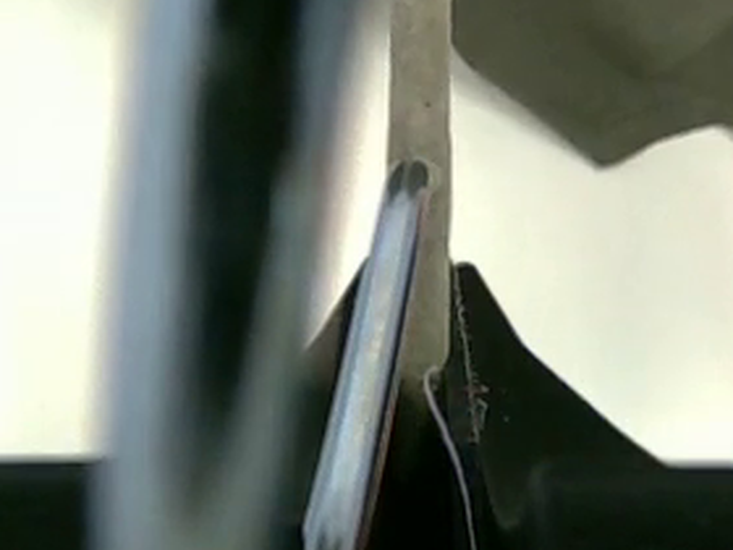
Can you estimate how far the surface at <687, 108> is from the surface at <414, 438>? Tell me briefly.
44.9 centimeters

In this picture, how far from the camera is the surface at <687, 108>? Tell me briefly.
Roughly 50.5 centimeters from the viewpoint.

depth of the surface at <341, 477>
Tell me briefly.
Close to 7.6 centimeters.

